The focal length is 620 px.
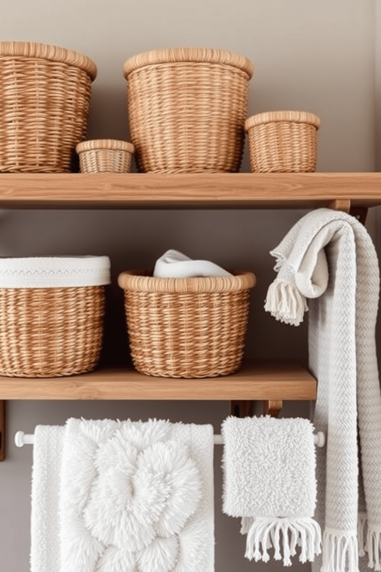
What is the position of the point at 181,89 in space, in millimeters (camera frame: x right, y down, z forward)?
(-15, -324, 1033)

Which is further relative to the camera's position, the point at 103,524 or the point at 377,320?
the point at 377,320

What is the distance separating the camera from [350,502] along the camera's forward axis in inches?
39.6

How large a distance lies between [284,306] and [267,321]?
0.29 m

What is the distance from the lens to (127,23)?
4.20 feet

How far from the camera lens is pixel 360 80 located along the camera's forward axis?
4.21 ft

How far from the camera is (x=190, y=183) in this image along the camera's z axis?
39.7 inches

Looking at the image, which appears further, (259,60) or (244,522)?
(259,60)

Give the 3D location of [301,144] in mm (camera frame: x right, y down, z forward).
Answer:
(185, -235, 1039)

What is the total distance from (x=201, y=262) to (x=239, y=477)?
360 millimetres

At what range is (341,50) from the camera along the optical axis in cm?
128

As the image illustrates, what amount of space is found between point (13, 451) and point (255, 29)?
998 millimetres

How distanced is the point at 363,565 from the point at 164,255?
666 millimetres

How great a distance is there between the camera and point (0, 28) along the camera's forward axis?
127 centimetres

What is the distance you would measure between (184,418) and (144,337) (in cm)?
29

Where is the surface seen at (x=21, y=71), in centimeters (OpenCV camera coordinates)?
(-28, -35, 103)

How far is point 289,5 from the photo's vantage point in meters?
1.28

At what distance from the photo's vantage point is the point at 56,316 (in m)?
1.06

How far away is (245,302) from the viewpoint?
3.63 feet

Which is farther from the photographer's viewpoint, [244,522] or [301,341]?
[301,341]

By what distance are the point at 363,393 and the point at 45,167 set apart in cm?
66
